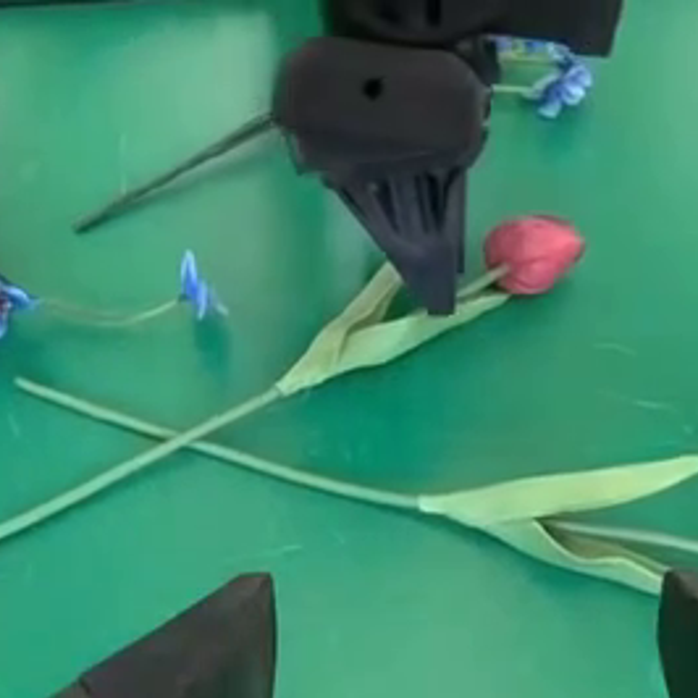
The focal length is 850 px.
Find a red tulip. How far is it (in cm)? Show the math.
Pixel: (533, 245)
Opposite edges: (498, 283), (559, 222)
Size in the image = sqrt((559 - 498)^2 + (283 - 222)^2) = 86 px
Real size ≈ 3.9 cm
Distance from the camera = focal length * real size / size in the image = 850 * 3.9 / 86 = 38.5 cm
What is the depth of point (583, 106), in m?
0.48
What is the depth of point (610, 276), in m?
0.41
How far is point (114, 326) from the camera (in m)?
0.38
